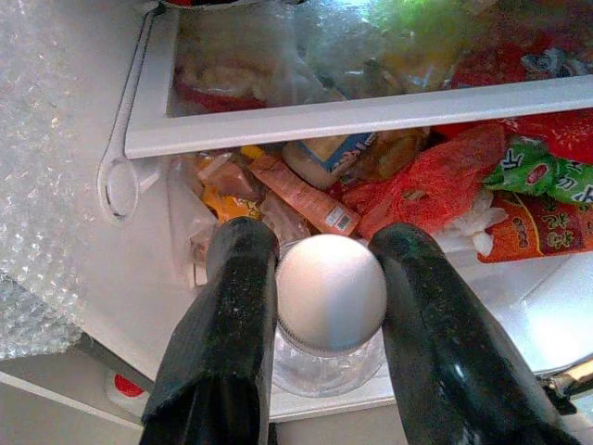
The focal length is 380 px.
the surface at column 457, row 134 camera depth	43.0 centimeters.
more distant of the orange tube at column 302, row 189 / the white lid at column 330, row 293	The orange tube.
